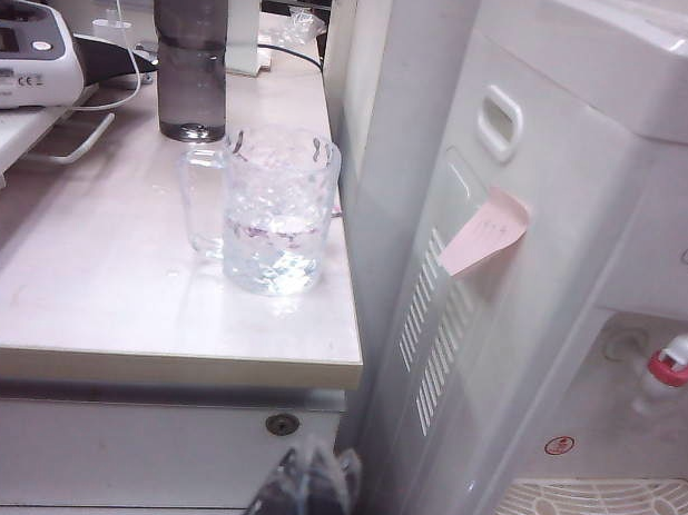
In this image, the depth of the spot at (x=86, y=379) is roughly 30.7 cm.
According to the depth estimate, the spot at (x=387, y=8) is 50.6 cm from the camera.
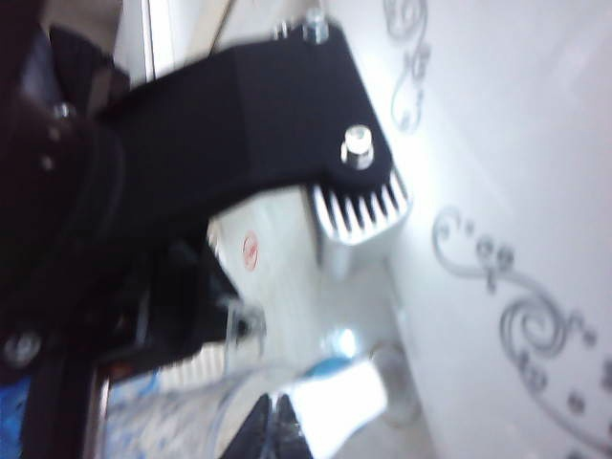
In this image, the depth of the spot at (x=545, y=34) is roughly 9.1 cm.
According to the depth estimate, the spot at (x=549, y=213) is 8.9 cm from the camera.
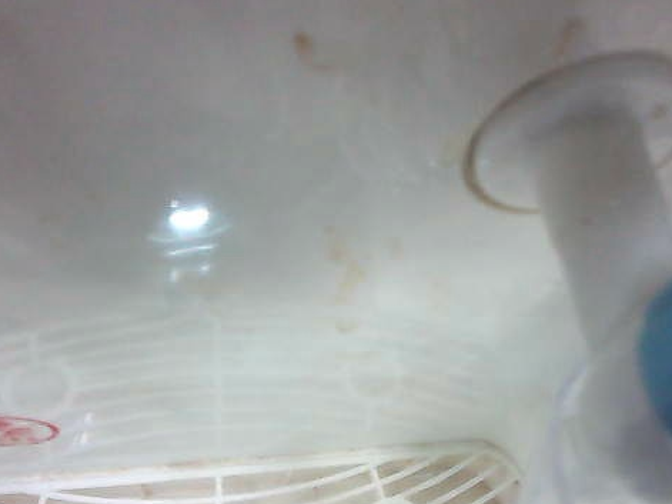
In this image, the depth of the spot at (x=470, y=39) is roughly 7.7 cm.
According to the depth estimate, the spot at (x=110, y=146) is 8.6 cm from the camera.
